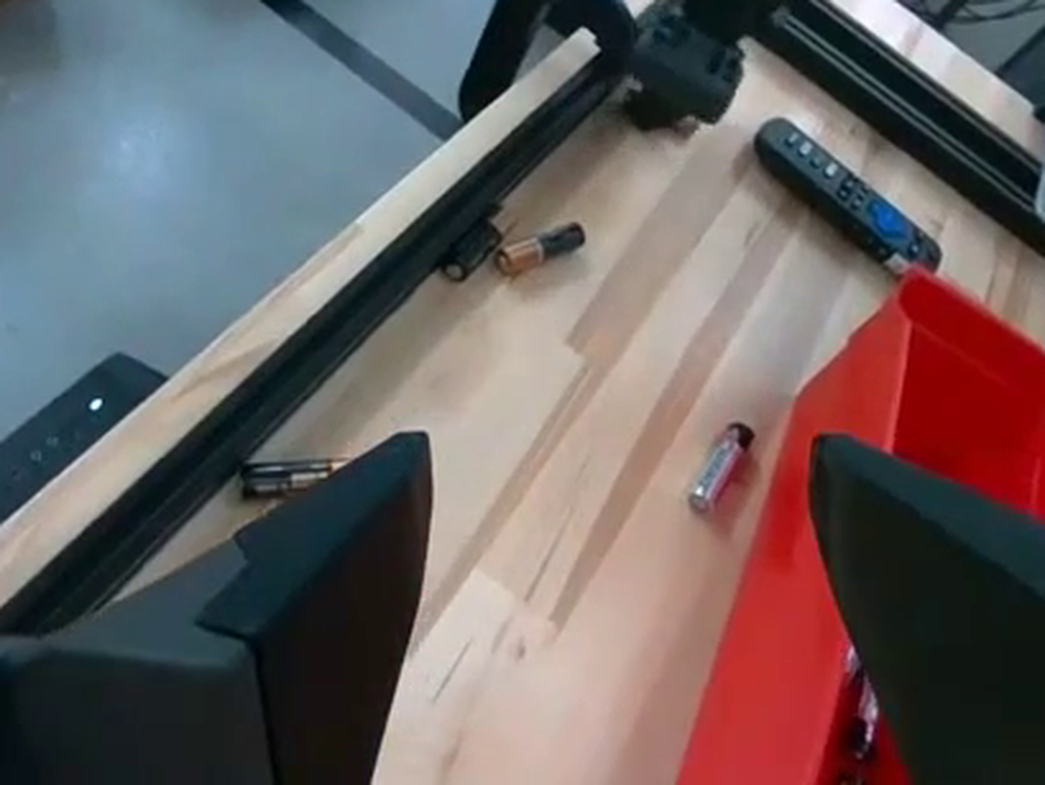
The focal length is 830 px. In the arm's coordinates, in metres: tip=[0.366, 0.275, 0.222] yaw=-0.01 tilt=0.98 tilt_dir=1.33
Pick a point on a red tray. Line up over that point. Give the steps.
Red tray: pixel (941, 387)
Where the gripper would land: (381, 730)
Gap right in the picture ≈ 0.245 m
Gap up in the picture ≈ 0.153 m
Picture right, in the arm's axes = (cos(yaw), sin(yaw)) = (cos(-0.01), sin(-0.01)) = (1.000, -0.010)
Picture up, in the arm's axes = (-sin(yaw), cos(yaw)) = (0.010, 1.000)
Move = gap right · picture right + gap up · picture up = 0.245 · (1.000, -0.010) + 0.153 · (0.010, 1.000) = (0.247, 0.151) m
Goal = tip + move = (0.366, 0.275) + (0.247, 0.151) = (0.613, 0.426) m
Distance to move = √(0.247² + 0.151²) = 0.289 m
Lined up to begin with (within 0.02 m)? 0.289 ≥ 0.02, so no
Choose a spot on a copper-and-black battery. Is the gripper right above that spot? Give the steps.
Copper-and-black battery: pixel (519, 256)
Where the gripper would land: (381, 730)
Gap right in the picture ≈ 0.042 m
Gap up in the picture ≈ 0.212 m
Picture right, in the arm's axes = (cos(yaw), sin(yaw)) = (cos(-0.01), sin(-0.01)) = (1.000, -0.010)
Picture up, in the arm's axes = (-sin(yaw), cos(yaw)) = (0.010, 1.000)
Move = gap right · picture right + gap up · picture up = 0.042 · (1.000, -0.010) + 0.212 · (0.010, 1.000) = (0.044, 0.212) m
Goal = tip + move = (0.366, 0.275) + (0.044, 0.212) = (0.410, 0.487) m
Distance to move = √(0.044² + 0.212²) = 0.217 m
Lined up (within 0.02 m)? 0.217 ≥ 0.02, so no
